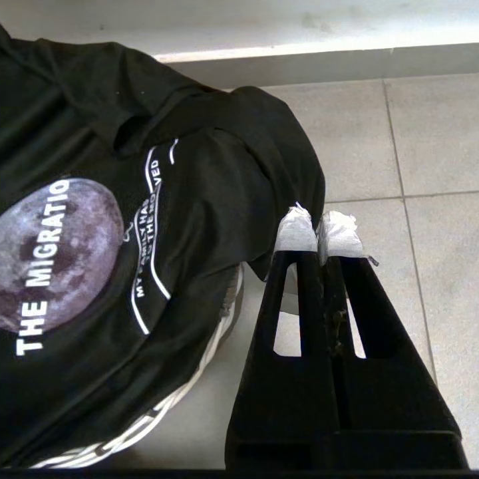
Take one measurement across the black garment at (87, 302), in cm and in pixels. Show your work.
True size ≈ 30.3 cm
Endpoints: (87, 45), (87, 444)
Size in pixels = 444 - 45 = 399 px
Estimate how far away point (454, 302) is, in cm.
62.8
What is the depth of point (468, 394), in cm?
59.0
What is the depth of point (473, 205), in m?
0.673
